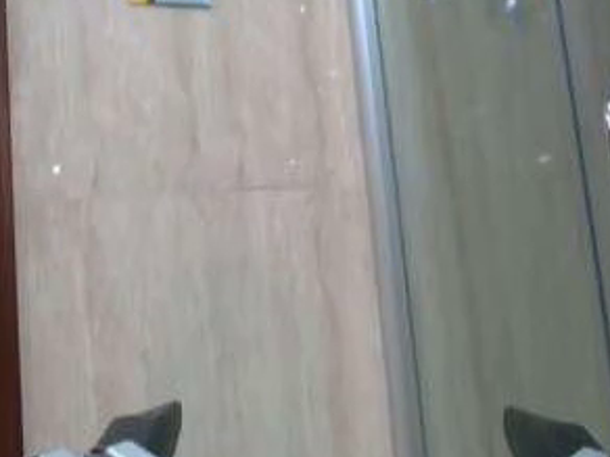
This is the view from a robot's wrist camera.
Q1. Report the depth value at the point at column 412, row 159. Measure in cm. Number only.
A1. 100.0

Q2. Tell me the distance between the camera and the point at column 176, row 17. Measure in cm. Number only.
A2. 95.4

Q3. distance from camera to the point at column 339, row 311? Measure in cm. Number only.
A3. 98.0

